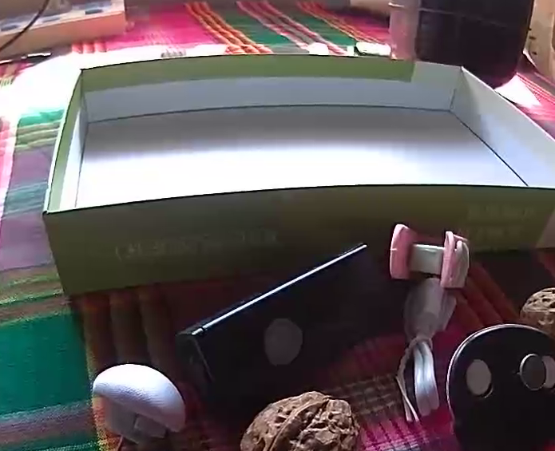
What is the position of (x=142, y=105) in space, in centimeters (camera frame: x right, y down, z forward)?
(-7.7, -7.2, 27.5)

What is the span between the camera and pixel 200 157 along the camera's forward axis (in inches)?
9.62

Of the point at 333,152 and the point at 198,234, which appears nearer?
the point at 198,234

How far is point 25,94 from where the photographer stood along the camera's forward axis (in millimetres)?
318

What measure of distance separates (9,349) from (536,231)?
0.221m

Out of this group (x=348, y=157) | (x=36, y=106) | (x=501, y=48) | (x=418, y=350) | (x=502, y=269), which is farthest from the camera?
(x=501, y=48)

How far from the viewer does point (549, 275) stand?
20.2cm

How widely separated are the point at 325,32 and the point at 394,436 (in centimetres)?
44.4

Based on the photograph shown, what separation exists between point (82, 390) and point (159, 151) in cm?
14.1

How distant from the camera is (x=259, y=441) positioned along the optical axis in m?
0.108

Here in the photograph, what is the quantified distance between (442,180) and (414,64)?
0.096 meters

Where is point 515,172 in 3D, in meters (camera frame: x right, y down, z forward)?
(0.141, -0.037, 0.271)

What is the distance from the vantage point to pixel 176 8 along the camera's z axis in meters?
0.544

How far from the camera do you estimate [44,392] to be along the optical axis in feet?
0.437

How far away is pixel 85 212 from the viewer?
0.477ft

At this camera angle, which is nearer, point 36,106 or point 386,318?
point 386,318

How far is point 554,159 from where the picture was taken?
238 mm

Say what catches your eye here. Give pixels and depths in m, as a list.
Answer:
- black heater [469, 4]: 0.341 m
- walnut [302, 447]: 0.103 m
- black case [278, 339]: 0.132 m
- black disc [509, 387]: 0.129 m
- empty green-and-white box [302, 156]: 0.254 m
